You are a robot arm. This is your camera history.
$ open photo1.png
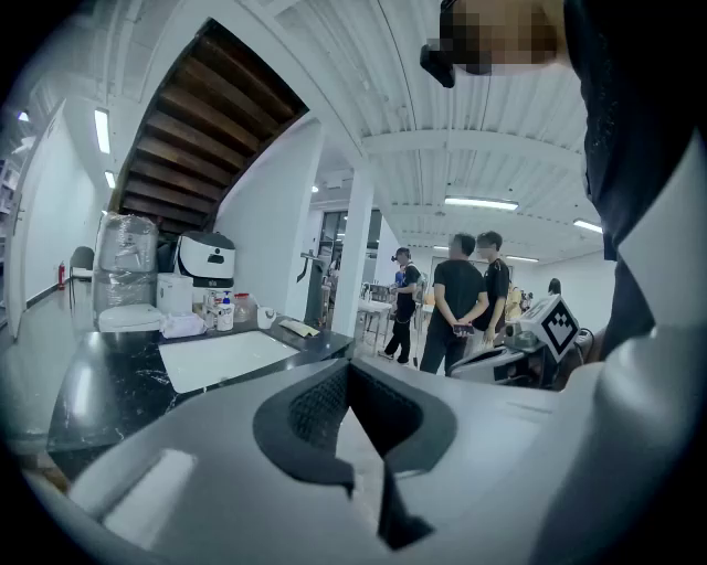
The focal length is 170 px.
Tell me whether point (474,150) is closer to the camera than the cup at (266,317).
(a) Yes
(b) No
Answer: b
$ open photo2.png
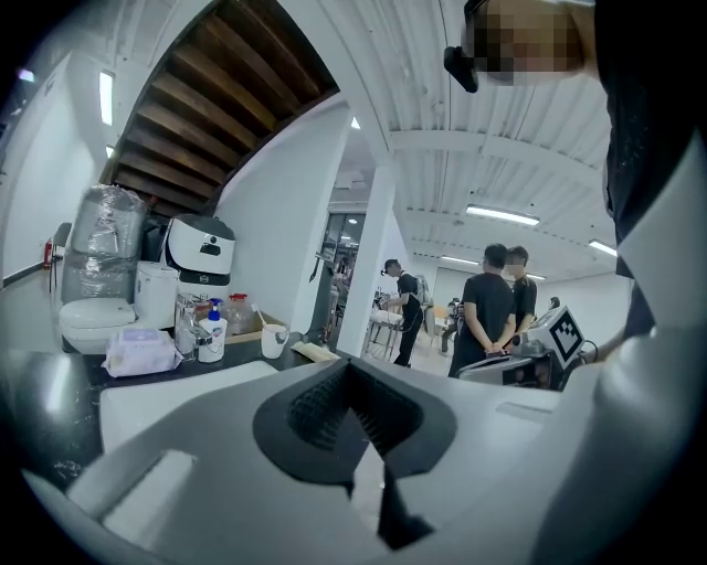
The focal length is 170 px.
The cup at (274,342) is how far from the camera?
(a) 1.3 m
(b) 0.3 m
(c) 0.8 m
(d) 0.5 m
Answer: d
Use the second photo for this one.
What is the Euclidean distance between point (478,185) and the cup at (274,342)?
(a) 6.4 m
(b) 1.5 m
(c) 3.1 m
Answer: c
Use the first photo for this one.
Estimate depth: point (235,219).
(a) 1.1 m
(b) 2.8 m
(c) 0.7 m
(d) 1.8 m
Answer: d
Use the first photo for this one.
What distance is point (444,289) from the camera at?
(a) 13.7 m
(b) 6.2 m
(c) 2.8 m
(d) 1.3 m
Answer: d
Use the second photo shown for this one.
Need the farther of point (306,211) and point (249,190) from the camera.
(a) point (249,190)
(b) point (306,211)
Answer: a
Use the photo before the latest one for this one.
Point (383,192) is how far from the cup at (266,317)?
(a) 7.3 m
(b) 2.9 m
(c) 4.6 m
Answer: b
